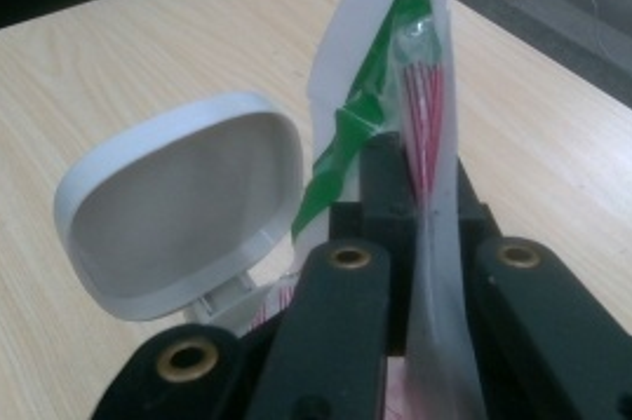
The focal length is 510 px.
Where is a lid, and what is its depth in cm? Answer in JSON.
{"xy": [177, 202], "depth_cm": 15.0}
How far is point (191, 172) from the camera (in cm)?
14.4
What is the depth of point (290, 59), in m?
0.436
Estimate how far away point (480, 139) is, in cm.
39.7
